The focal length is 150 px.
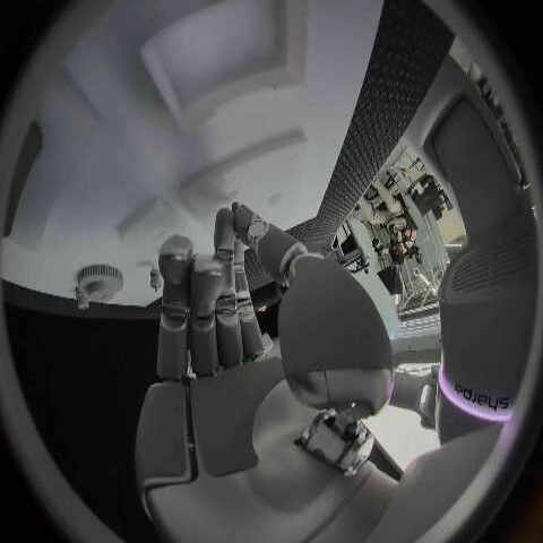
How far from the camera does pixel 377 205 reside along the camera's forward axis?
2.083 metres

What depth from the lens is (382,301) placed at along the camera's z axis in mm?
2438

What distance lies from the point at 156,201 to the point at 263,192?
3.89 inches

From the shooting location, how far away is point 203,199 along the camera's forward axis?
119 millimetres

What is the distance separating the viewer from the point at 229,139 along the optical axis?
0.284 ft

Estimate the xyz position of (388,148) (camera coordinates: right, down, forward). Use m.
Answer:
(0.180, -0.145, 0.154)

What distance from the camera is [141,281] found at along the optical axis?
7.35 inches

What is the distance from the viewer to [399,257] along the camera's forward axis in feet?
6.464

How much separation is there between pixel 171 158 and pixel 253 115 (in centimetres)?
5.8

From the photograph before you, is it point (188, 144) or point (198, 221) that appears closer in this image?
point (188, 144)

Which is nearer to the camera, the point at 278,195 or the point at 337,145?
the point at 337,145

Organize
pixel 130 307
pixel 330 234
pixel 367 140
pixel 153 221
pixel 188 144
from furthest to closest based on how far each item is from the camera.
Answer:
1. pixel 330 234
2. pixel 130 307
3. pixel 367 140
4. pixel 153 221
5. pixel 188 144

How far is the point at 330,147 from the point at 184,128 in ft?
0.422

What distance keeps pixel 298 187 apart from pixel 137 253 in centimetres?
19.2

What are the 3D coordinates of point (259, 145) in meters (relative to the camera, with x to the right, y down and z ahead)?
(-0.006, -0.075, 0.099)

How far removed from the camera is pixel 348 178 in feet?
0.646

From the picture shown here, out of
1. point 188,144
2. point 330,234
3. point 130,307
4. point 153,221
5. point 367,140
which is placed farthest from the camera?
point 330,234

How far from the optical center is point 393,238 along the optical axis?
2063 mm

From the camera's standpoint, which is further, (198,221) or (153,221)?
(198,221)

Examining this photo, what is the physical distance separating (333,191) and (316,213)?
0.045 m

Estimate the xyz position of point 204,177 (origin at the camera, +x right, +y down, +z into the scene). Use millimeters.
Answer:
(-48, -58, 102)

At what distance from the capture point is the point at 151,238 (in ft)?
0.405

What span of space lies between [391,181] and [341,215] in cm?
260.0
